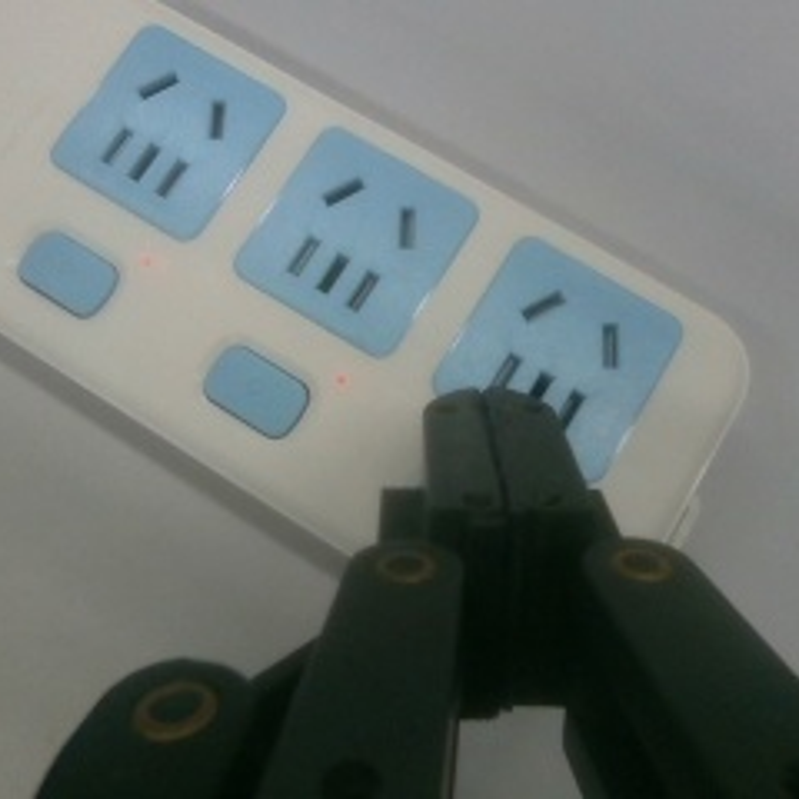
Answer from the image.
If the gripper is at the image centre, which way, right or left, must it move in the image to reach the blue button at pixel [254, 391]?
Left
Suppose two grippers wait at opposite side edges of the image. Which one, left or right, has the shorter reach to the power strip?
Left
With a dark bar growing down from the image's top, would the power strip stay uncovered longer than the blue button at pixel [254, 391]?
No
